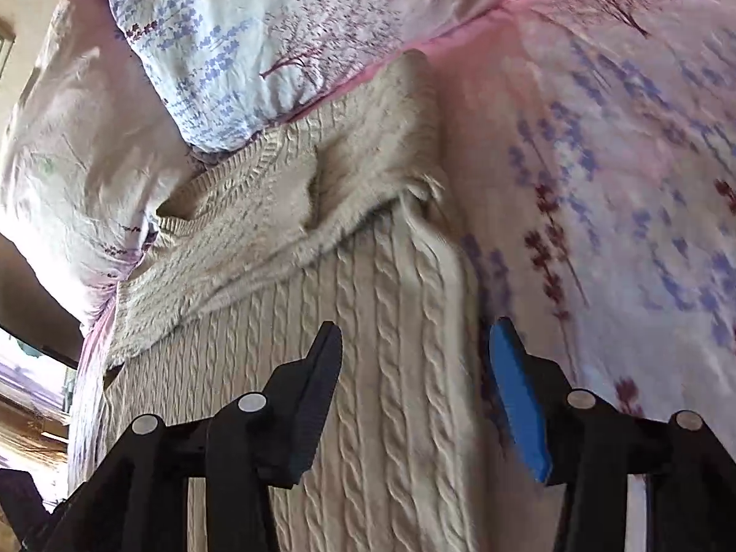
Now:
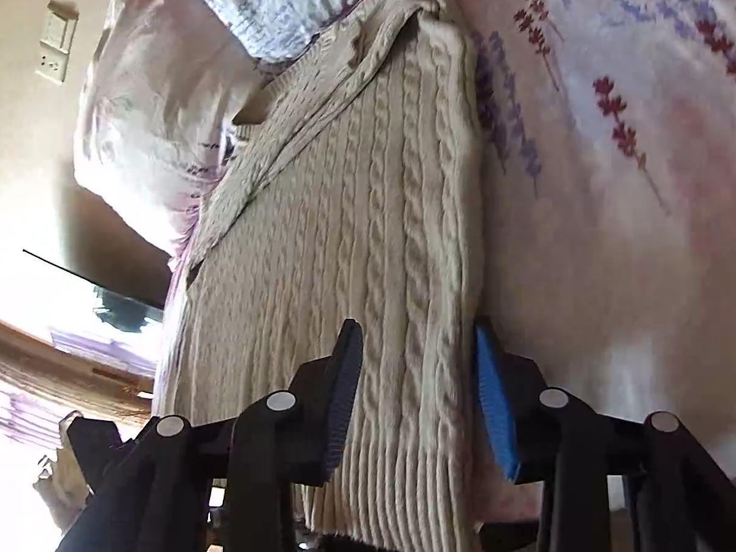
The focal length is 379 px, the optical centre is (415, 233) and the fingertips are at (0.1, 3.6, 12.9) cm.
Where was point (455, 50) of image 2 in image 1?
[452, 279]
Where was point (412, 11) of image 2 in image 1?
[395, 194]
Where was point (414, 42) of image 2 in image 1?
[387, 220]
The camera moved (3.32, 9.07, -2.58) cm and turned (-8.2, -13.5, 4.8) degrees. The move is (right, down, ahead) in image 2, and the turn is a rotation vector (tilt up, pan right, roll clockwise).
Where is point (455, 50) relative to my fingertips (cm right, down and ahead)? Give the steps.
Match in image 1: (452, 279)
Lens distortion: too large to triangulate
Estimated depth: about 18.2 cm
Right of the camera: about 2.1 cm
Down from the camera: about -9.6 cm
Offset = (right, down, depth) - fingertips = (2.1, -9.6, 18.2) - (0.1, 3.6, 12.9) = (2.0, -13.2, 5.3) cm
Is that point where the fingertips would close? no
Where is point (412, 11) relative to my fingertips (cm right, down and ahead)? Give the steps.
Match in image 1: (395, 194)
Lens distortion: too large to triangulate
Estimated depth: about 20.9 cm
Right of the camera: about -0.2 cm
Down from the camera: about -13.9 cm
Offset = (right, down, depth) - fingertips = (-0.2, -13.9, 20.9) - (0.1, 3.6, 12.9) = (-0.3, -17.5, 8.0) cm
Is that point where the fingertips would close? no
